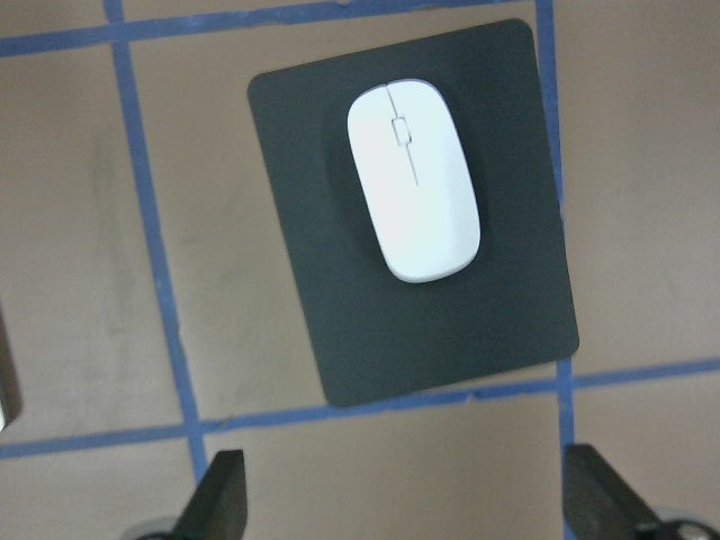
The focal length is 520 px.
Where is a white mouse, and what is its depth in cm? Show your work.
Location: (408, 156)
Endpoints: (387, 84), (443, 275)
Apparent span = √((443 - 387)² + (275 - 84)²) = 199 px
Physical span ≈ 11.2 cm
Depth = focal length · physical span / apparent span = 520 · 11.2 / 199 = 29.3 cm
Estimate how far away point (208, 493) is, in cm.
12.1
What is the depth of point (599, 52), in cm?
30.1
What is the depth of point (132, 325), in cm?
31.7
